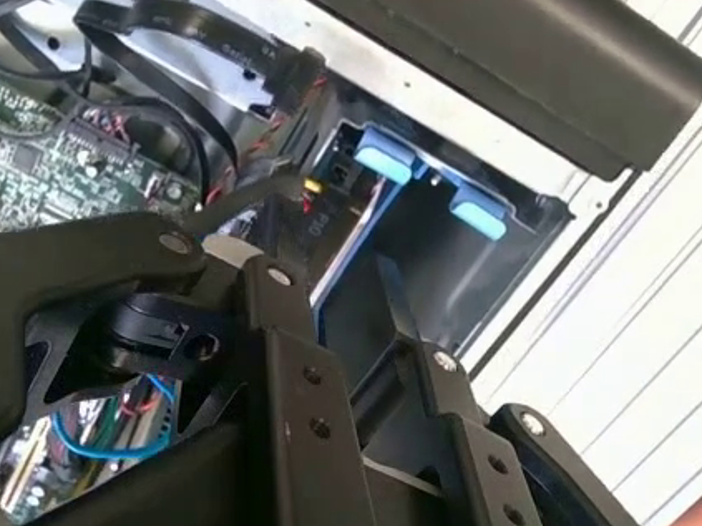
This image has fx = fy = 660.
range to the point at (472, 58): 0.162 metres
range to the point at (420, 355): 0.124 metres
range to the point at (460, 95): 0.166 metres
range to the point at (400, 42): 0.160 metres
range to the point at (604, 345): 0.392 metres
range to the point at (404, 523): 0.086 metres
